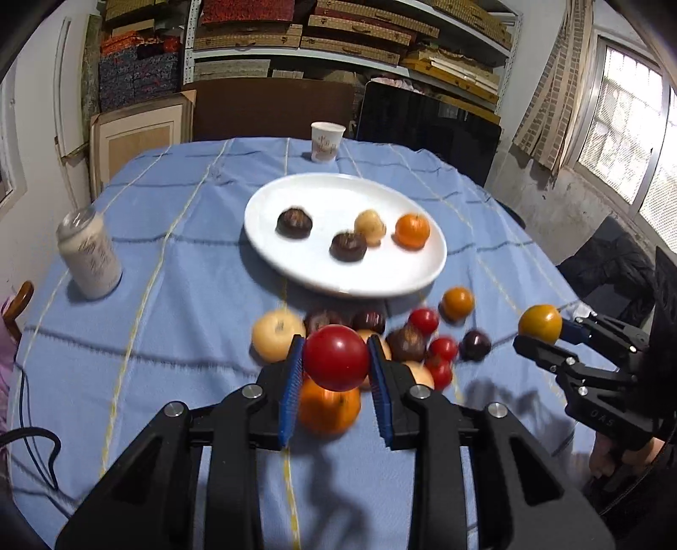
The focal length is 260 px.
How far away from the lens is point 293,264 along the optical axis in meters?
0.27

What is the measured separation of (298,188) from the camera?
1.222 ft

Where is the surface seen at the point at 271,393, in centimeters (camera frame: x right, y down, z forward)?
(-2.1, 3.9, 8.0)

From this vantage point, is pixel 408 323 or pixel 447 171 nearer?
pixel 408 323

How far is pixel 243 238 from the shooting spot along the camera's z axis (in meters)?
0.31

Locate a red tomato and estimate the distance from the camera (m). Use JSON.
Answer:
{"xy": [337, 358], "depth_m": 0.101}

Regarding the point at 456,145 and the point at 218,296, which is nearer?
the point at 218,296

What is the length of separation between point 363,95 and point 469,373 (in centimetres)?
131.2

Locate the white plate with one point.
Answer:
(296, 271)

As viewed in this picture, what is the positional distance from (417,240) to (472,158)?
1.53m

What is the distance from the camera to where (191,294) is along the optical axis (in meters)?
0.23

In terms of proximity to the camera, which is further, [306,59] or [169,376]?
[306,59]

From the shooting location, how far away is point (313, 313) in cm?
22.9

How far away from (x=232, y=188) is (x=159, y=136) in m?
1.04

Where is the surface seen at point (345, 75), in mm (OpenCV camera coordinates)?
(56, -1091, 1079)

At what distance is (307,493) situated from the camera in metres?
0.13

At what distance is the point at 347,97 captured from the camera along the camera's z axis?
3.666ft

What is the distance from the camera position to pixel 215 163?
1.510 ft

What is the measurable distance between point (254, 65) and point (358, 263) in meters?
1.30
